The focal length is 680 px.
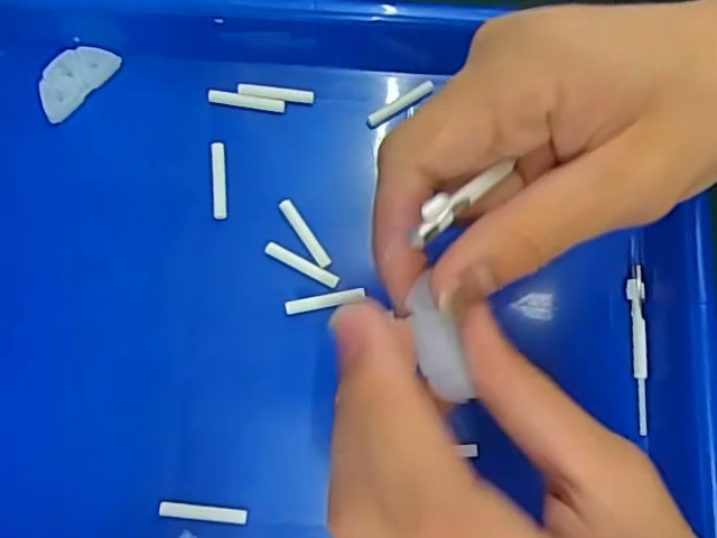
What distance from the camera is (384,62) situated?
304mm

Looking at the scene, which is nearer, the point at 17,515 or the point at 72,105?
the point at 17,515

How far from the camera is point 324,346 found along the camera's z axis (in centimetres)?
28.1

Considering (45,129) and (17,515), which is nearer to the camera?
(17,515)

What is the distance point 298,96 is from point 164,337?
121 millimetres

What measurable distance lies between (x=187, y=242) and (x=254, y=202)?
3.4 centimetres

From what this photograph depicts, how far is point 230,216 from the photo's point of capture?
0.292 metres

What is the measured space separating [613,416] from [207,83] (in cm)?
22.7

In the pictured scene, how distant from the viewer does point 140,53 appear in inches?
11.89

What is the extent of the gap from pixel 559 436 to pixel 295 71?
202 millimetres

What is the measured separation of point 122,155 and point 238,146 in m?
0.050

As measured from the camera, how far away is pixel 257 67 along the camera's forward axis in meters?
0.304

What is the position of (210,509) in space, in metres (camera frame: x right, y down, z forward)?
(-0.059, 0.095, 0.267)

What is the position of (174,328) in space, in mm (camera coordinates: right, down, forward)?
(-78, 25, 287)

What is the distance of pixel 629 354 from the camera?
0.284 metres

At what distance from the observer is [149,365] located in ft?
0.933

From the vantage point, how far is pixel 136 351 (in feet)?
0.936

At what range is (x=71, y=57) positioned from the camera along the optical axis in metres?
0.295

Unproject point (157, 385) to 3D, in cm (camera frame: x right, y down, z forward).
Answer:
(-8.4, 4.9, 28.3)

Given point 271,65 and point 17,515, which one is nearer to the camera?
point 17,515

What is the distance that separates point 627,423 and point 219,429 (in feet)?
0.556
